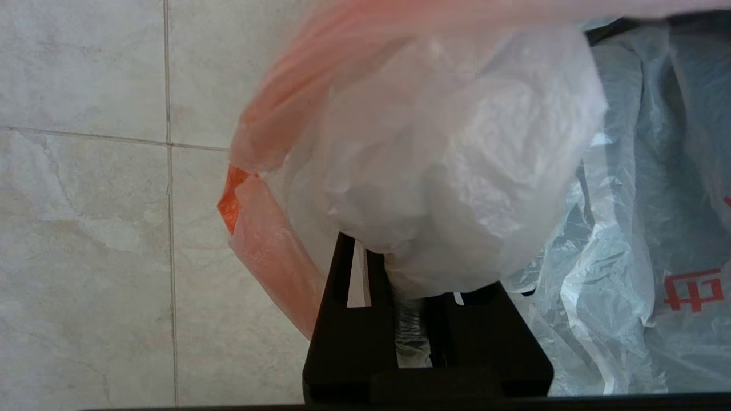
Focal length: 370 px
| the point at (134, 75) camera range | 28.4 centimeters |
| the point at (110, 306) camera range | 35.1 centimeters |
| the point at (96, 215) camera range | 31.5 centimeters |
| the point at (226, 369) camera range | 42.2 centimeters |
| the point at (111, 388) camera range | 39.3 centimeters |
